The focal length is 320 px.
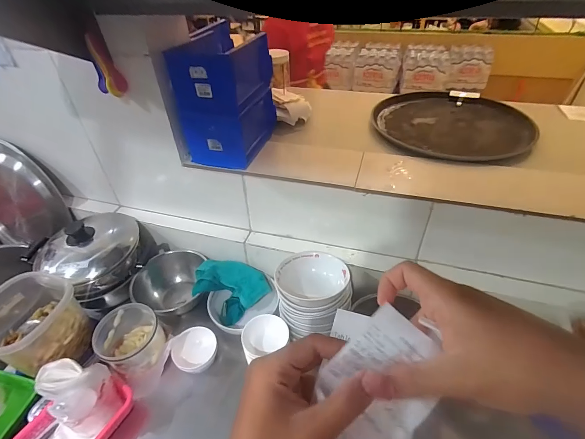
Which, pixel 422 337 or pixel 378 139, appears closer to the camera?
pixel 422 337

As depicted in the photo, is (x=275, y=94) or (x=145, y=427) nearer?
(x=145, y=427)

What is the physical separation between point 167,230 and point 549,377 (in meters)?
0.84

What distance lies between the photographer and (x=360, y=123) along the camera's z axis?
821 mm

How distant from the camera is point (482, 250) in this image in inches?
26.65

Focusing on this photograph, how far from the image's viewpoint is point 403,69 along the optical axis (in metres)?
1.99

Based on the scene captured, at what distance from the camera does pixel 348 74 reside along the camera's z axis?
2.02m

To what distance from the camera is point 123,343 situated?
71.7 centimetres

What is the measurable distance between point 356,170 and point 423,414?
1.661ft

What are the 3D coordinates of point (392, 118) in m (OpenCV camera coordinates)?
(0.268, -0.269, 0.848)

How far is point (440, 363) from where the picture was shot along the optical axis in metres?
0.21

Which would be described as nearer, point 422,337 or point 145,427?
point 422,337

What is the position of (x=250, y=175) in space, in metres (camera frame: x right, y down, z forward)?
(-0.090, -0.094, 0.677)

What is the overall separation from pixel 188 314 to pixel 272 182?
1.353 ft

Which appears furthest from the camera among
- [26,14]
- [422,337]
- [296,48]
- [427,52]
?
[427,52]

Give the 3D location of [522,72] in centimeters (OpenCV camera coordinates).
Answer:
(147.0, -93.6, 202.2)

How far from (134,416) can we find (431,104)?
1.05 m

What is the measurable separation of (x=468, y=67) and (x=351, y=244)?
195.5 centimetres

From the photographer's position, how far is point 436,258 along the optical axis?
707 millimetres

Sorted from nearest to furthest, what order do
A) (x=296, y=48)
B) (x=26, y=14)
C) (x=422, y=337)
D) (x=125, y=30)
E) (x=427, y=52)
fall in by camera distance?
(x=422, y=337) → (x=26, y=14) → (x=125, y=30) → (x=296, y=48) → (x=427, y=52)

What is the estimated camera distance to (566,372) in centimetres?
18.8

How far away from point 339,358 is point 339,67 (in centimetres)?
208.3

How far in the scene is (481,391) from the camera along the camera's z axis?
20.0 cm
